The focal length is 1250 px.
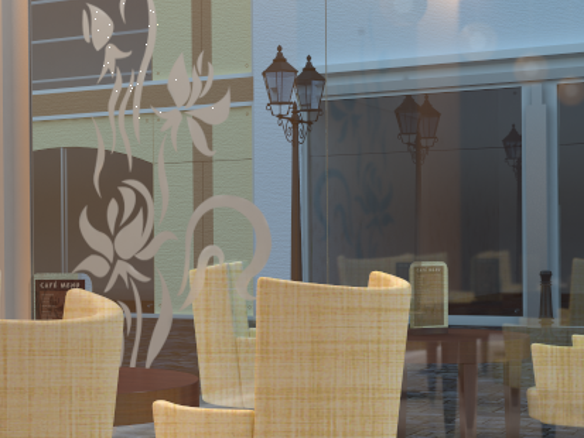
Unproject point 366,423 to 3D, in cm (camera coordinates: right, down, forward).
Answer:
(19, 53, 329)

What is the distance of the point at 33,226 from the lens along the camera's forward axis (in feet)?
19.8

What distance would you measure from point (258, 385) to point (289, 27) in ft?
8.78

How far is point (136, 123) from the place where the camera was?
5.82 m

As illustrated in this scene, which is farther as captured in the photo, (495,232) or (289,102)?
(289,102)

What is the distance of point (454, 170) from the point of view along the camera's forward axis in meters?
5.23

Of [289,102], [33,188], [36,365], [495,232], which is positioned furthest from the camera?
[33,188]

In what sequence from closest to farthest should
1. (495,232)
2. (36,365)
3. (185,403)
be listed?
(36,365) → (185,403) → (495,232)

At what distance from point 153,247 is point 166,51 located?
0.91 metres

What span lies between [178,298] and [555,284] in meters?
1.67

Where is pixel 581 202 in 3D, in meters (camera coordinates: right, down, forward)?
(1.11, -0.06, 5.04)

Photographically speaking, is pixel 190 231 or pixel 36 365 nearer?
pixel 36 365

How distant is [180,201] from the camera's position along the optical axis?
18.8 ft

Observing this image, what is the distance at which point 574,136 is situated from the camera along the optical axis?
5.05 meters

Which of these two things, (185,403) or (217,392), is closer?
(185,403)

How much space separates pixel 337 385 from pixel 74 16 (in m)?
3.29

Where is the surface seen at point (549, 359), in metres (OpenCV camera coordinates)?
(1.00, 0.55, 5.07)

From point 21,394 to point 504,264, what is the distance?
3546 millimetres

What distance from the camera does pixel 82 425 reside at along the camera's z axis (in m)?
1.95

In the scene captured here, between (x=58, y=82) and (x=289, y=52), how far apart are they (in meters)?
1.20

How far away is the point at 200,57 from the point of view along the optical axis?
18.7 ft

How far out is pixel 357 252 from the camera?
212 inches

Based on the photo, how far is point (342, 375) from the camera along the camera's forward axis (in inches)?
127
